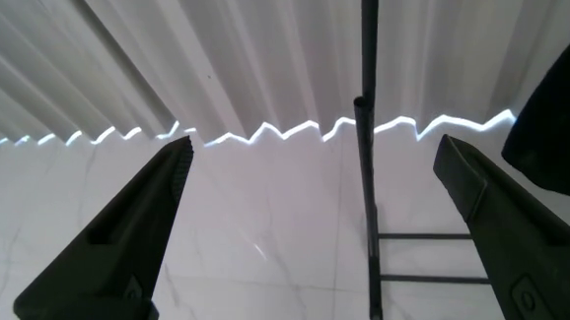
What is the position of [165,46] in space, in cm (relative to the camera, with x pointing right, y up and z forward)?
(-42.7, 40.8, 113.9)

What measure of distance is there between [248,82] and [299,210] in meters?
0.545

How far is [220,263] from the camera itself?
46.80 inches

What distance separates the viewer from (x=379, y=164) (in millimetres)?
1260

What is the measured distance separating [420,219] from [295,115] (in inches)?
25.75

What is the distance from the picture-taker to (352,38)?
105.9cm

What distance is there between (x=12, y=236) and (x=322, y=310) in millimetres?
1461

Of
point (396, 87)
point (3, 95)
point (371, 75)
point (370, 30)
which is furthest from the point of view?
point (3, 95)

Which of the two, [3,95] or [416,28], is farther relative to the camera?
[3,95]

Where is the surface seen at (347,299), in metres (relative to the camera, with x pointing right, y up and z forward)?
(0.205, -0.452, 1.025)

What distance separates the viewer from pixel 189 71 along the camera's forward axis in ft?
4.046

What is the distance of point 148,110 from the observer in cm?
149.3

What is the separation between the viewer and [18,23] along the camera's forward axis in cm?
117.1

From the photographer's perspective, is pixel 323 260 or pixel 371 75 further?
pixel 323 260

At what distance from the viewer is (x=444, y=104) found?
1.239 meters

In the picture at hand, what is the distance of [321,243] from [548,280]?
104.8 centimetres

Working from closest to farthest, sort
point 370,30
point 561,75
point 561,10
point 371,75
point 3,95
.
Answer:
point 370,30 → point 371,75 → point 561,75 → point 561,10 → point 3,95

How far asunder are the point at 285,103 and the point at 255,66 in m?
0.221

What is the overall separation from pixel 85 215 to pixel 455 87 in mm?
1648

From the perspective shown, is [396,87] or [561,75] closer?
[561,75]

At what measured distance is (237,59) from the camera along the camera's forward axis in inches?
46.46

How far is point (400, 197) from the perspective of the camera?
1.173 metres

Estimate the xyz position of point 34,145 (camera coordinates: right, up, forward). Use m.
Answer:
(-1.404, 0.084, 1.784)
